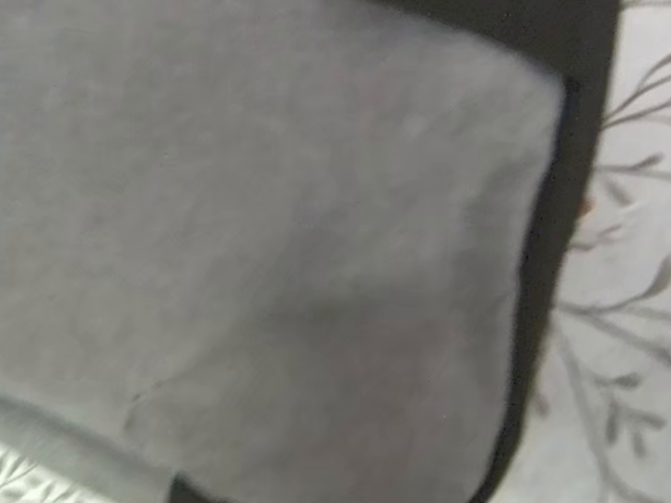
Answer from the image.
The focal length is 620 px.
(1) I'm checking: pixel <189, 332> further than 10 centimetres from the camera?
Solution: yes
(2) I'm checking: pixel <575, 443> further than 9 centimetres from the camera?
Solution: yes
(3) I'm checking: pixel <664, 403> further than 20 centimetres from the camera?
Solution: no
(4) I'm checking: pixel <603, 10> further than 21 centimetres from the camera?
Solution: no
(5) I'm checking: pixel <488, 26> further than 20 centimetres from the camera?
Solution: no
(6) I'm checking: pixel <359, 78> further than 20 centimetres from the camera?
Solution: no
